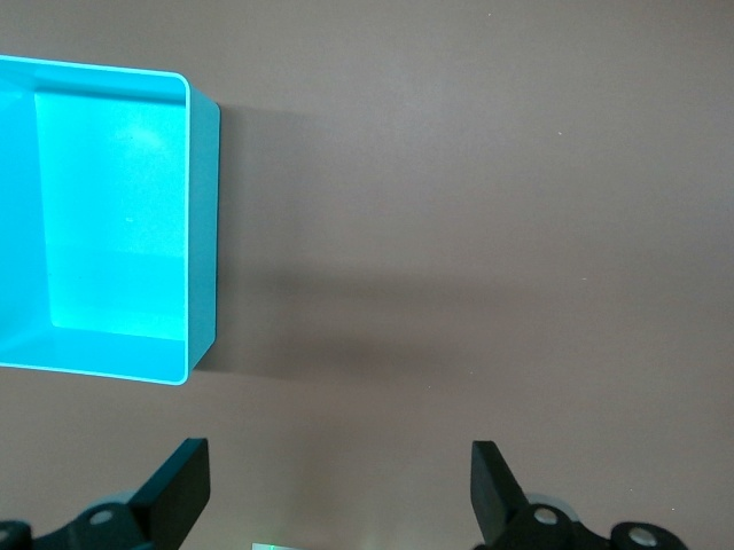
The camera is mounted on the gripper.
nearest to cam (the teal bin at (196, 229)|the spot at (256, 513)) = the teal bin at (196, 229)
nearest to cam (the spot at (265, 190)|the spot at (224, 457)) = the spot at (265, 190)
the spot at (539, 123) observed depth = 20 in
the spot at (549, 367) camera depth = 23 in
